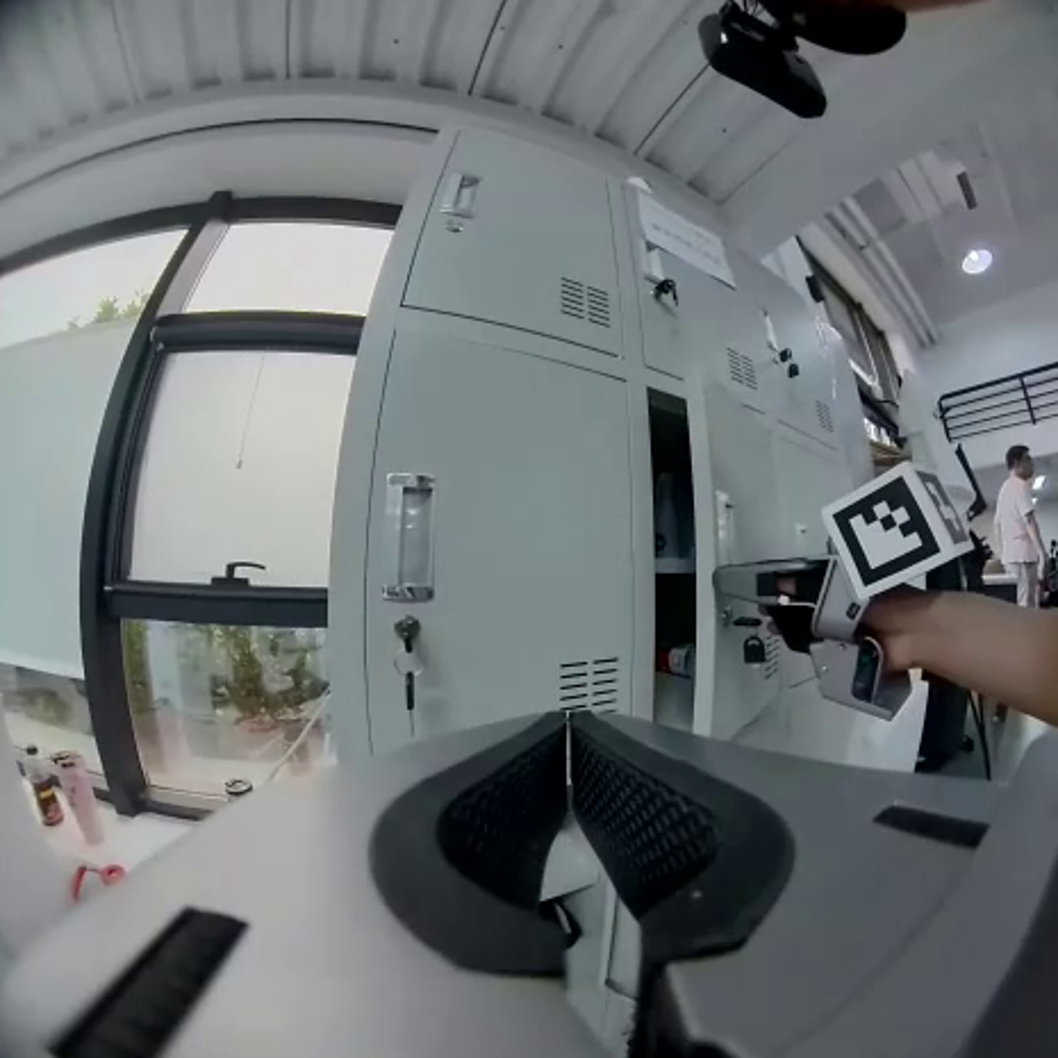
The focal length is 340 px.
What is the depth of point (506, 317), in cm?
33.1
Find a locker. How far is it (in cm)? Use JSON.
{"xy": [517, 442], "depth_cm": 32.4}
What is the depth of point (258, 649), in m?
1.257
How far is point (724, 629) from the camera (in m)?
0.320
